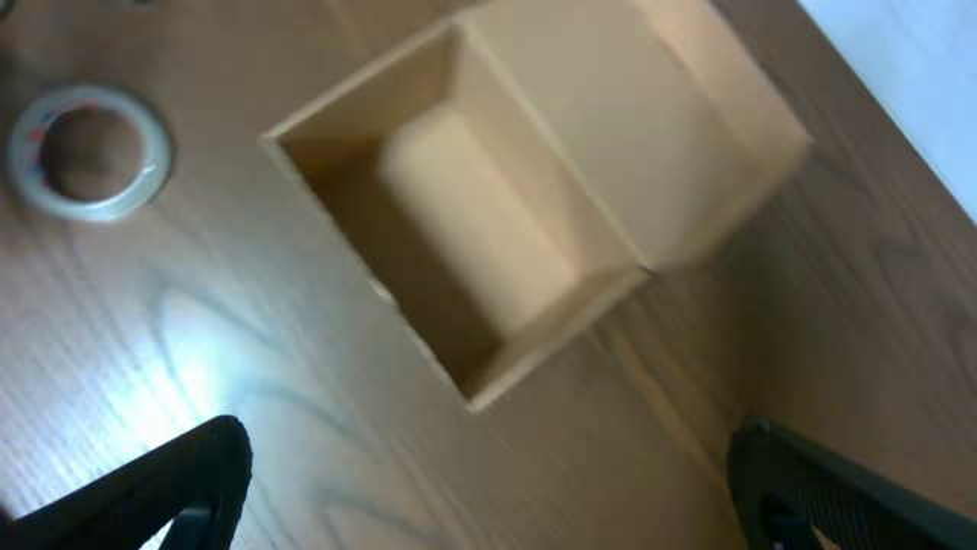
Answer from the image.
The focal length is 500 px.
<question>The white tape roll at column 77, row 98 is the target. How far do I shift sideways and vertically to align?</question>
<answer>30.1 centimetres to the left, then 3.8 centimetres up</answer>
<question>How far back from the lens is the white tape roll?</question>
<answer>36.0 centimetres</answer>
